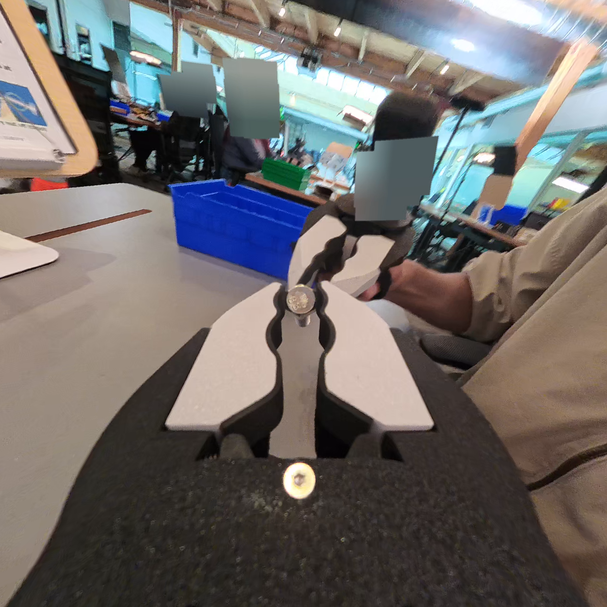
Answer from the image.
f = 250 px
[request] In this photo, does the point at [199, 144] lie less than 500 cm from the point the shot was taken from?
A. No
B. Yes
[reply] B.
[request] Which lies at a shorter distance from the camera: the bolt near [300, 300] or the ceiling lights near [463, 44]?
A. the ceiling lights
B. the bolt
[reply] B.
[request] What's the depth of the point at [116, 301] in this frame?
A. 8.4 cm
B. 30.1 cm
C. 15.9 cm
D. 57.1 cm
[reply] B.
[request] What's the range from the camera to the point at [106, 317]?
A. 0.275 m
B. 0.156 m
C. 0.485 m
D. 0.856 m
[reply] A.
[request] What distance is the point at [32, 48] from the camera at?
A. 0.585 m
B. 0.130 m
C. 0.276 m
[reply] C.
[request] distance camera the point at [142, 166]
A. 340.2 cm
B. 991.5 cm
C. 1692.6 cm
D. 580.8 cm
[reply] A.
